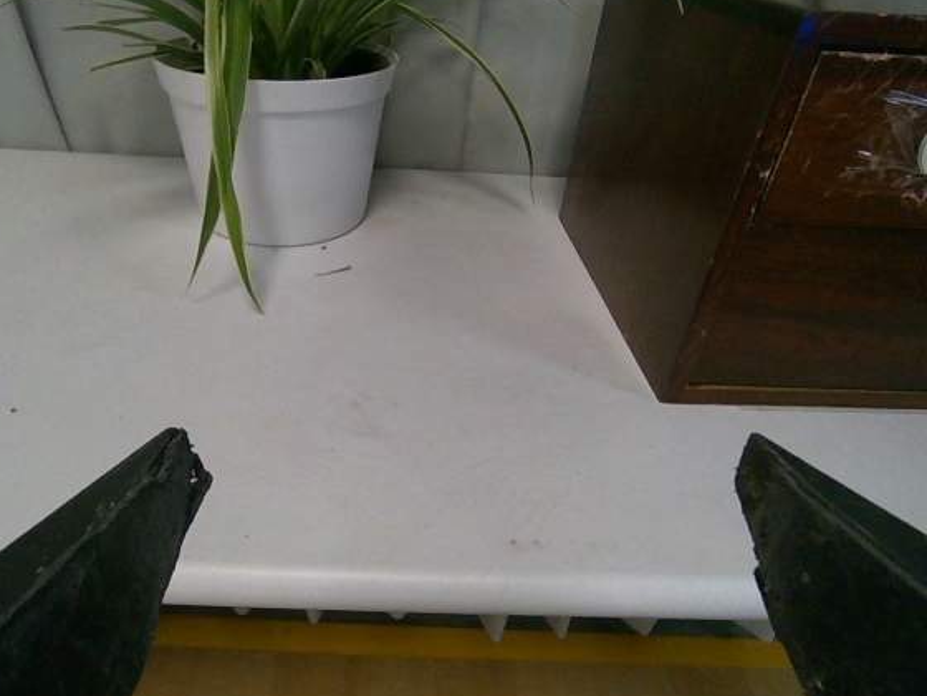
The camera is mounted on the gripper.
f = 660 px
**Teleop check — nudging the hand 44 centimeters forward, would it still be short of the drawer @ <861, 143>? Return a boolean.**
False

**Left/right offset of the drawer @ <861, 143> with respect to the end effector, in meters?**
Around 0.21 meters to the right.

